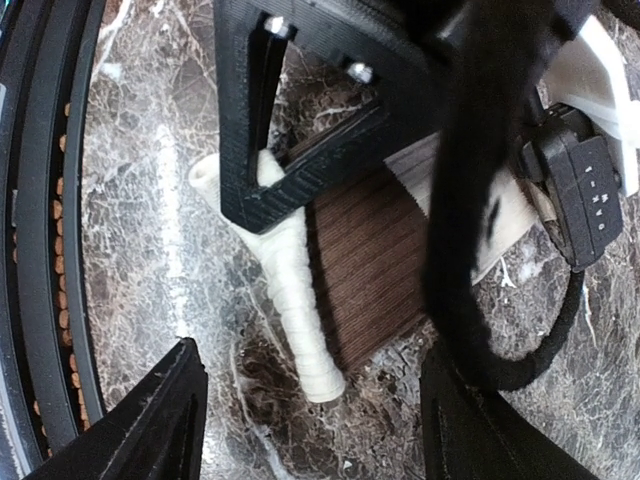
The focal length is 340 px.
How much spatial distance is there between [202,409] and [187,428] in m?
0.01

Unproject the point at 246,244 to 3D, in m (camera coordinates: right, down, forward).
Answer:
(-0.022, 0.001, 0.116)

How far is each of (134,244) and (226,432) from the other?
83mm

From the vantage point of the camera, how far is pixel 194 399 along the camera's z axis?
7.3 cm

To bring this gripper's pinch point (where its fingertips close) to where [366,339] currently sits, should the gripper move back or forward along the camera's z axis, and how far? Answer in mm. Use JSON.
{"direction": "forward", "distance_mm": 43}

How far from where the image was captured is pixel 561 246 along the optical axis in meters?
0.09

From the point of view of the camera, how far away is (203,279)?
0.407 feet

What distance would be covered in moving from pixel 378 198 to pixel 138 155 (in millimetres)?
99

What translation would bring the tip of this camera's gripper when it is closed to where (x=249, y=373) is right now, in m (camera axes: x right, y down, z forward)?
(-0.024, 0.020, 0.041)

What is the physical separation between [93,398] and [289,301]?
9.8 cm

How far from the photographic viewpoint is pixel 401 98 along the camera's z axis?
6.8cm

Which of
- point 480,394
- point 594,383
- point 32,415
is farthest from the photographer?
point 594,383

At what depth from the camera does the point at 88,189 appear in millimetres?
123

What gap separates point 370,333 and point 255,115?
3.39 inches

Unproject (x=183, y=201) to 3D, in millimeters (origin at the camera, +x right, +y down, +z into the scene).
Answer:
(-49, -15, 126)

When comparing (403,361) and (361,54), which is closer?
(361,54)

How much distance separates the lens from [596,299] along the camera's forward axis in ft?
0.45

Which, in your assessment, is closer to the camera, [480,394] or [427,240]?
[480,394]

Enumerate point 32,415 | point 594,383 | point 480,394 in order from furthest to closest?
point 594,383 → point 32,415 → point 480,394

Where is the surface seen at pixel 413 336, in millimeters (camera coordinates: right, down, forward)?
(41, 38, 129)

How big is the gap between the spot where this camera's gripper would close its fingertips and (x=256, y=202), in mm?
49

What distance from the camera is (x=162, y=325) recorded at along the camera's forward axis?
0.397 ft

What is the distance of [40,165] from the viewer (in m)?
0.12

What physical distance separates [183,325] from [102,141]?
0.283 ft

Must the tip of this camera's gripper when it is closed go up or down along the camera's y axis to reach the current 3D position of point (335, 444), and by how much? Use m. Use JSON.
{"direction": "down", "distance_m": 0.052}

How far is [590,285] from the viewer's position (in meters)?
0.14
